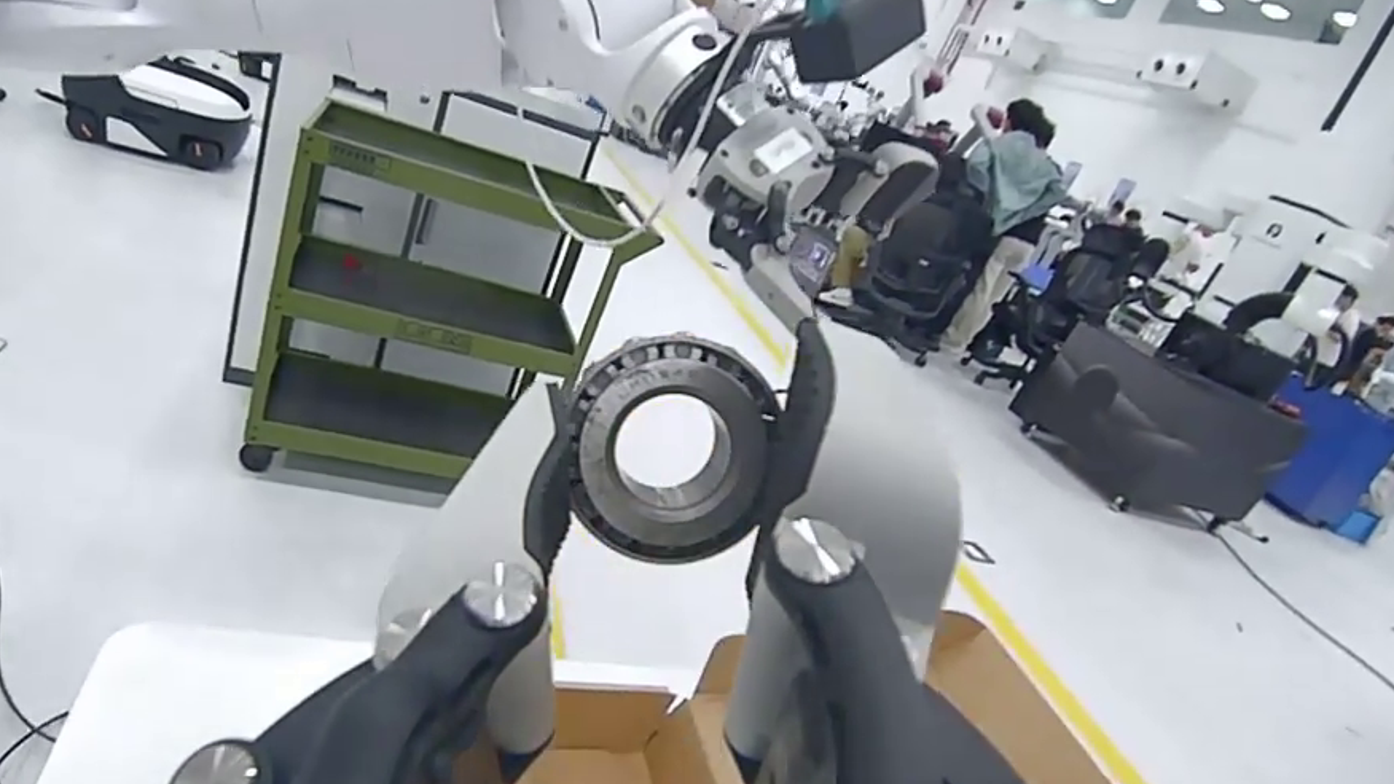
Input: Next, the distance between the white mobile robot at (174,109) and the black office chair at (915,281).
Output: 337.8 cm
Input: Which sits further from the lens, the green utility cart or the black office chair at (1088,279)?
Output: The black office chair
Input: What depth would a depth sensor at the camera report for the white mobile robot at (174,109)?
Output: 296.8 cm
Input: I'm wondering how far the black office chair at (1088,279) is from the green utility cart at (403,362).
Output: 345.7 cm
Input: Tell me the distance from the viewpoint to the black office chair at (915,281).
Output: 378.6 cm
